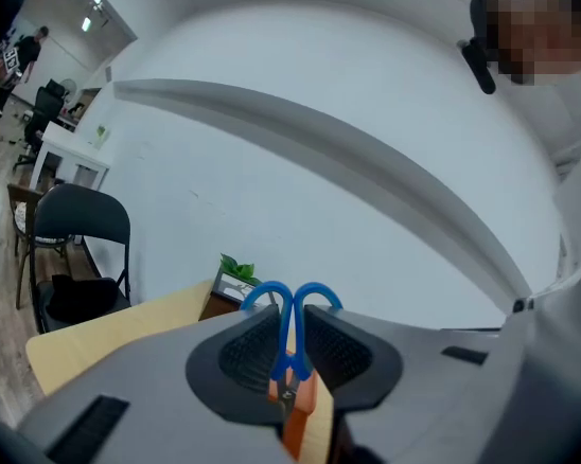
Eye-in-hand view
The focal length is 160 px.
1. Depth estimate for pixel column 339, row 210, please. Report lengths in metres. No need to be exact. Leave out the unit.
0.62
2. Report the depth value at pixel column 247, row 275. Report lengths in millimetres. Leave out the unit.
603
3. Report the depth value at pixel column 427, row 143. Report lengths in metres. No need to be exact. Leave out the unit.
0.43
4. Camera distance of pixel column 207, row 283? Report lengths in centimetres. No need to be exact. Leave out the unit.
57
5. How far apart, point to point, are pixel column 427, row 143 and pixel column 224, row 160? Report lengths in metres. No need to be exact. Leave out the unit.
0.86
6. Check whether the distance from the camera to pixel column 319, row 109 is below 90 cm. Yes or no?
yes
